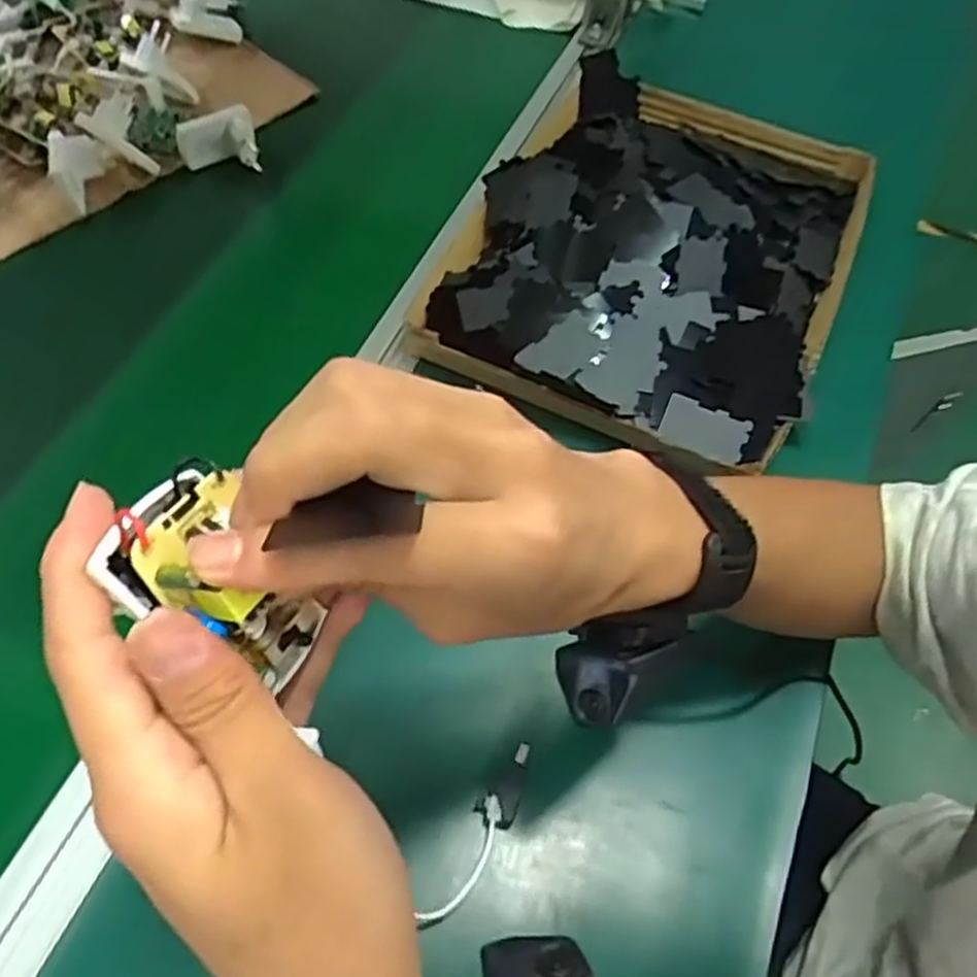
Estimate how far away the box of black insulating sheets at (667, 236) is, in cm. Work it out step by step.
Edges: (484, 185), (831, 328)
Physical size ≈ 26.9 cm
Apparent size = √((831 - 484)² + (328 - 185)²) = 375 px
Focal length ≈ 820 px
Depth = focal length × physical size / apparent size = 820 × 26.9 / 375 = 58.8 cm
